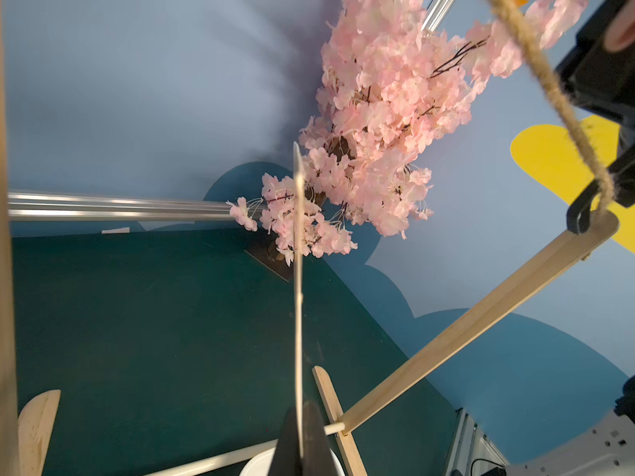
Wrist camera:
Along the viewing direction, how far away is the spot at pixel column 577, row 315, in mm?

Maybe 590 mm.

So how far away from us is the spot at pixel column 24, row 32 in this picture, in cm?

Roughly 28 cm.

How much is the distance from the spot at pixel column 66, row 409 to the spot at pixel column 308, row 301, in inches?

Best guess: 18 in.

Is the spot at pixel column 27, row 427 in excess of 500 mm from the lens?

No

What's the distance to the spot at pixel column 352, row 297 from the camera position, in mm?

I'd estimate 793 mm.

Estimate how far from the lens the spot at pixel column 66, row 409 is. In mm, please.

Maybe 278 mm.

